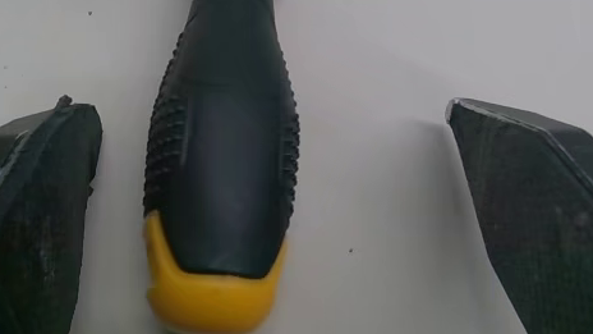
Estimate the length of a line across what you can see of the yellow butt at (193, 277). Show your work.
True span ≈ 1.9 cm
Edge pixels: (150, 267), (274, 297)
Span in pixels = √((274 − 150)² + (297 − 267)²) = 128 px
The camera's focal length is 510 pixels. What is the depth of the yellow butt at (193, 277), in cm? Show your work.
Distance from the camera = focal length × true span ÷ span in pixels = 510 × 1.9 ÷ 128 = 7.6 cm
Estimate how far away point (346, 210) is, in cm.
9.7
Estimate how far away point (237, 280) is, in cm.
7.2
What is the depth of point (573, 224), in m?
0.06
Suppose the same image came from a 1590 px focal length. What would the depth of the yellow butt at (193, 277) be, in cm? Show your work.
Distance from the camera = focal length × true span ÷ span in pixels = 1590 × 1.9 ÷ 128 = 23.6 cm
